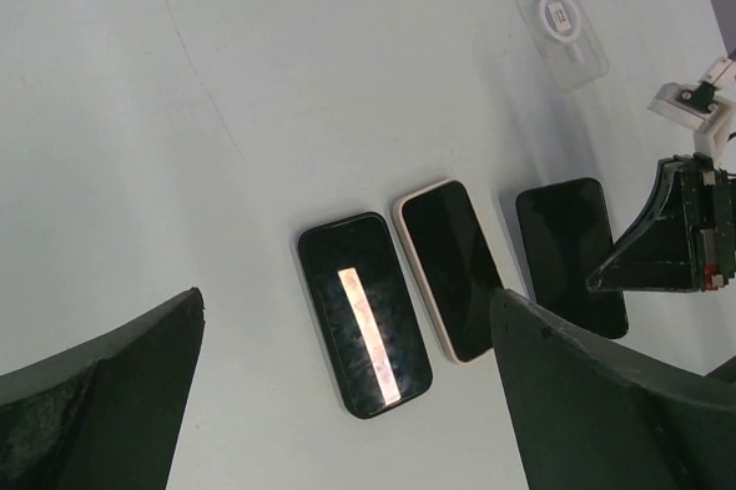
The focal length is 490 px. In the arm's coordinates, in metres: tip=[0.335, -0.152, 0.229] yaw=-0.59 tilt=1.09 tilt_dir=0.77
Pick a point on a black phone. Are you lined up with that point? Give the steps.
Black phone: at (348, 257)
Going straight down, the gripper lands at: (235, 314)
Offset right in the image ≈ 0.083 m
Offset up in the image ≈ 0.043 m
Image right, in the arm's axes = (cos(yaw), sin(yaw)) = (cos(-0.59), sin(-0.59)) = (0.831, -0.556)
Image up, in the arm's axes = (-sin(yaw), cos(yaw)) = (0.556, 0.831)
Move = offset right × image right + offset up × image up = 0.083 × (0.831, -0.556) + 0.043 × (0.556, 0.831) = (0.093, -0.010) m
Target = tip + move = (0.335, -0.152) + (0.093, -0.010) = (0.428, -0.162) m
Length of the move = √(0.093² + (-0.010)²) = 0.094 m
Lined up (within 0.02 m)? 0.094 ≥ 0.02, so no
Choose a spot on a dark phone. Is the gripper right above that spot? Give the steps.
Dark phone: at (459, 276)
Going straight down, the gripper lands at: (235, 314)
Offset right in the image ≈ 0.183 m
Offset up in the image ≈ 0.032 m
Image right, in the arm's axes = (cos(yaw), sin(yaw)) = (cos(-0.59), sin(-0.59)) = (0.831, -0.556)
Image up, in the arm's axes = (-sin(yaw), cos(yaw)) = (0.556, 0.831)
Move = offset right × image right + offset up × image up = 0.183 × (0.831, -0.556) + 0.032 × (0.556, 0.831) = (0.170, -0.075) m
Target = tip + move = (0.335, -0.152) + (0.170, -0.075) = (0.505, -0.227) m
Length of the move = √(0.170² + (-0.075)²) = 0.186 m
Lined up (within 0.02 m)? 0.186 ≥ 0.02, so no
